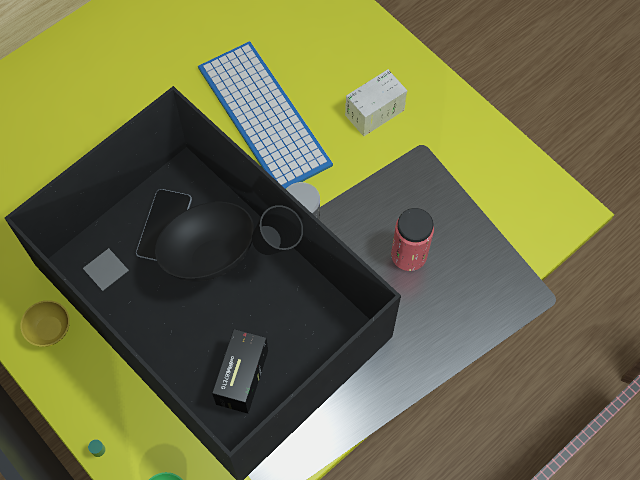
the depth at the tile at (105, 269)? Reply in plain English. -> Relative to the camera, the tile at (105, 269) sits at a depth of 1.97m.
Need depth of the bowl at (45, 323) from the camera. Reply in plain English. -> Seen from the camera, the bowl at (45, 323) lies at a depth of 1.92m.
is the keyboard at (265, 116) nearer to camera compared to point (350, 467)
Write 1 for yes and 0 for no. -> 1
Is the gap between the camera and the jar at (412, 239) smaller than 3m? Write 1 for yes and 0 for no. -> 1
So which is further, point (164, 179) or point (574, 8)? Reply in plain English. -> Of the pair point (164, 179) and point (574, 8), the one farther out is point (574, 8).
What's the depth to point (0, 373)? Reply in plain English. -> The camera's distance to point (0, 373) comes out to 2.68m.
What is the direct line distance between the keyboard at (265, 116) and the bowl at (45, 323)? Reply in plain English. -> distance from the keyboard at (265, 116) to the bowl at (45, 323) is roughly 0.62m
